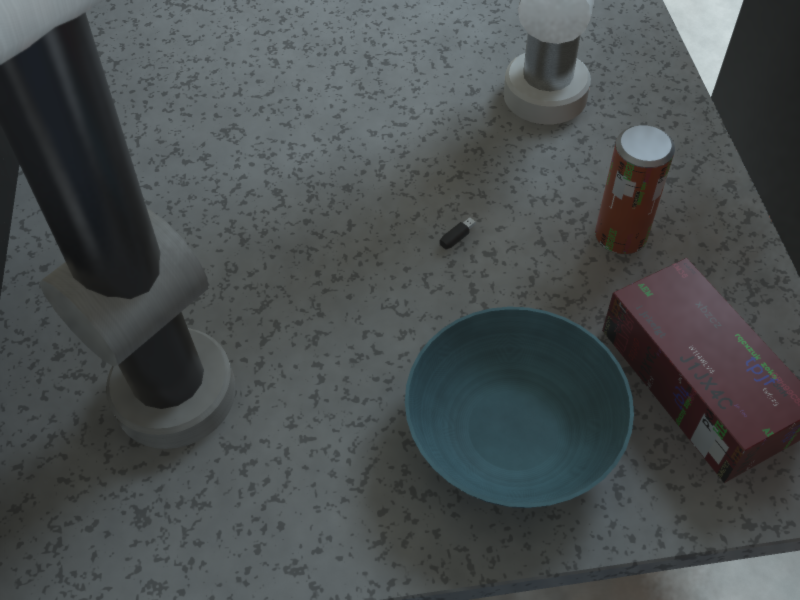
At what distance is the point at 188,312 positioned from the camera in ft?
2.928

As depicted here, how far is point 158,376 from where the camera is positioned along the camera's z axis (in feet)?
2.459

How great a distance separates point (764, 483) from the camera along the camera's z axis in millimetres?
774

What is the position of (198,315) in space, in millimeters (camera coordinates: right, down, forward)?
(-197, 15, 890)

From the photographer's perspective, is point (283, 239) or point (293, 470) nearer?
point (293, 470)

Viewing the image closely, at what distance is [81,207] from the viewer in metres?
0.565

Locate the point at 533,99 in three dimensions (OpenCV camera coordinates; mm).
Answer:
(148, -222, 1006)

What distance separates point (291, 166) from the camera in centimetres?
100.3

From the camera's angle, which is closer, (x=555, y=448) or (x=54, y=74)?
(x=54, y=74)

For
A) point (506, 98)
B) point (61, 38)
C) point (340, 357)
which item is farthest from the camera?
point (506, 98)

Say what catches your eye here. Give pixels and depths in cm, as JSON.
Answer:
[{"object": "box", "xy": [706, 368], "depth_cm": 76.8}, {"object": "plug", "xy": [456, 234], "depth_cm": 92.5}]

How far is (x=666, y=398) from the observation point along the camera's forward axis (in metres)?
0.806

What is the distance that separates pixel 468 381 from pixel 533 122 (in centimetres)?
35.2

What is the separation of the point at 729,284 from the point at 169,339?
538 millimetres

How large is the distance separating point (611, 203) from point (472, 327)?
0.616 feet

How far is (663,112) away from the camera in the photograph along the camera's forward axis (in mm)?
1037

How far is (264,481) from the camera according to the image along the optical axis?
78.7 centimetres

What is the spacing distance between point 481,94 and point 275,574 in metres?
0.598
